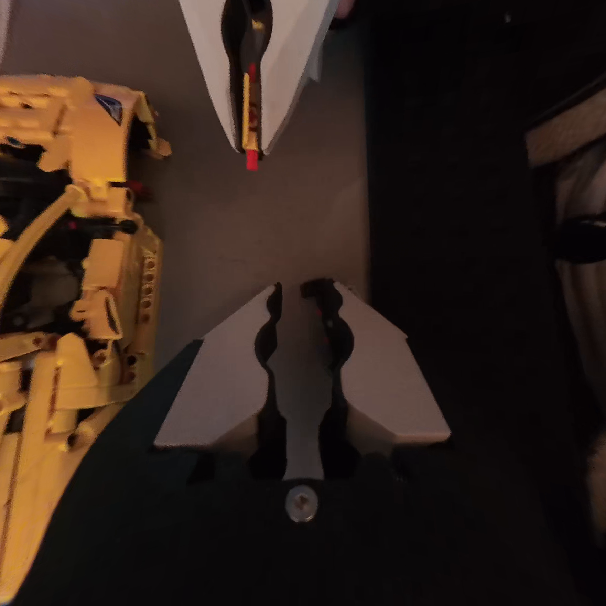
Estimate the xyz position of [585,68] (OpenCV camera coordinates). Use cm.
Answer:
(19.4, -16.0, 18.9)

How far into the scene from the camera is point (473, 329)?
0.151m

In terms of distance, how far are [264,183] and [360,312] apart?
0.130 m

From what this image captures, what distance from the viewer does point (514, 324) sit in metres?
0.150

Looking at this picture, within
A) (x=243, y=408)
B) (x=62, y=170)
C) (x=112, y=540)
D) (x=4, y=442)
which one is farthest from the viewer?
(x=62, y=170)

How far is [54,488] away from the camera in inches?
4.13

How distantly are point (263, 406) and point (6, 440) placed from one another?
0.360 feet

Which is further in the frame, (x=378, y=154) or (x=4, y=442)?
(x=378, y=154)

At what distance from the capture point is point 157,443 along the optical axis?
0.063m

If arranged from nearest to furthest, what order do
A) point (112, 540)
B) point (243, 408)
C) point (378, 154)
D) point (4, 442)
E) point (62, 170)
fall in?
point (112, 540)
point (243, 408)
point (4, 442)
point (62, 170)
point (378, 154)

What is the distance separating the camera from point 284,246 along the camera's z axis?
0.182m

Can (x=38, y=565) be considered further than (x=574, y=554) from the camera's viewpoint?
No

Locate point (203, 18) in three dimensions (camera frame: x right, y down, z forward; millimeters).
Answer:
(-36, -106, 107)

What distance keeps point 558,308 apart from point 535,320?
8.3 cm

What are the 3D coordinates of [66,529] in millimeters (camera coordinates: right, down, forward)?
(-42, 40, 49)

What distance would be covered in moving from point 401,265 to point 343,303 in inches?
2.72

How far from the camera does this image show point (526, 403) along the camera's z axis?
0.140m

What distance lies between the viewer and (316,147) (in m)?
0.201

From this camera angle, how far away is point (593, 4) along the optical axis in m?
0.172

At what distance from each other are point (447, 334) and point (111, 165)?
0.191 meters

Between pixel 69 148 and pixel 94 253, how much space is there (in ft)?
0.183

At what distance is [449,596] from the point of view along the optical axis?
38mm

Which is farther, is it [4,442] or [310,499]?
[4,442]
